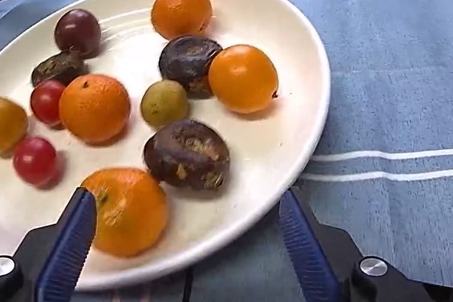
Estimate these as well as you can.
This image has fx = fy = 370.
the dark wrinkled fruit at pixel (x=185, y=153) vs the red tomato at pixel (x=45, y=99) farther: The red tomato
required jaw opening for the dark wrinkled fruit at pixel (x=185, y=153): 4.0 centimeters
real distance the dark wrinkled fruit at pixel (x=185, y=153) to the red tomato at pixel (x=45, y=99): 11.3 centimeters
